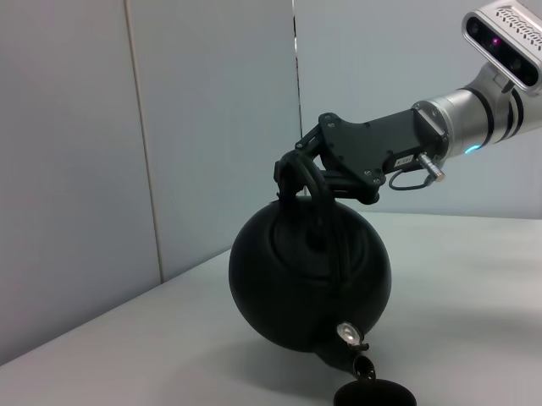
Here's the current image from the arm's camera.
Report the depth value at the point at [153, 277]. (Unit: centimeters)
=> 64.8 cm
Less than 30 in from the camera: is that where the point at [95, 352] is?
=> yes
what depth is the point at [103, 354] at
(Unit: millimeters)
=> 484 mm
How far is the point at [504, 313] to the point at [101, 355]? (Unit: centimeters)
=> 37.8 cm
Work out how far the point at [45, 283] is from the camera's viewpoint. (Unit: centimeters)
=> 52.1 cm
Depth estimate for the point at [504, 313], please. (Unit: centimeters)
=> 48.8 cm
